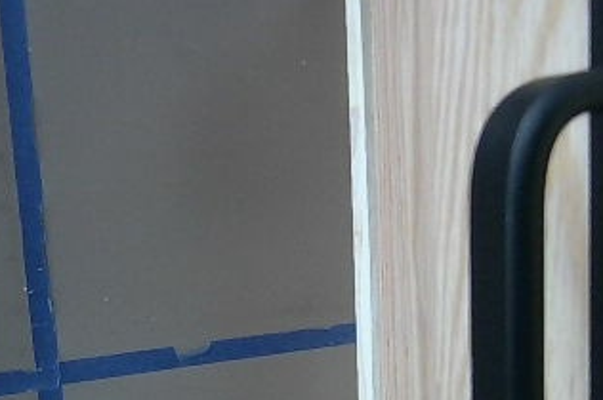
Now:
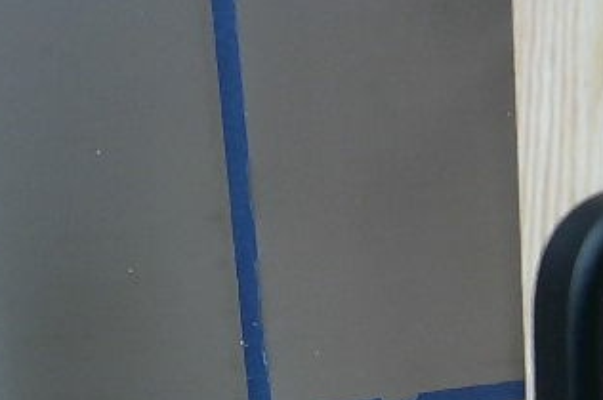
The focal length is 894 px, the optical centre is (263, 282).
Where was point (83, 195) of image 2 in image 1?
out of view
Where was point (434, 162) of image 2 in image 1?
[226, 109]
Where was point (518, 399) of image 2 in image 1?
[310, 346]
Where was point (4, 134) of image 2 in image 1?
out of view
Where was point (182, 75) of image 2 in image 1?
out of view
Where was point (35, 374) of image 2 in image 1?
out of view
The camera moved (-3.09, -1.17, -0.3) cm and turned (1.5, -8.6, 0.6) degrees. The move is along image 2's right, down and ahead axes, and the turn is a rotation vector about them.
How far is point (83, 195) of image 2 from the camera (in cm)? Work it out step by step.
Match in image 1: out of view, so can't triangulate
Depth by eye ≈ 34.9 cm
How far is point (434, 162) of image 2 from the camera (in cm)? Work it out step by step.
Match in image 1: (226, 109)
Lens distortion: small
Without the rotation = (226, 109) rotated by (-1.5, 8.6, -0.6) degrees = (359, 132)
Parallax in x = 359 - 434 = -75 px
Pixels from centre = 359 - 263 = 96 px
Depth = (focal length * move right - pixels from centre * move ahead) / parallax = (894 * (-3.09) - 96 * (-0.3)) / (-75) = (-2762.46 - (-28.8)) / (-75) = -2733.66 / (-75) = 36.4 cm
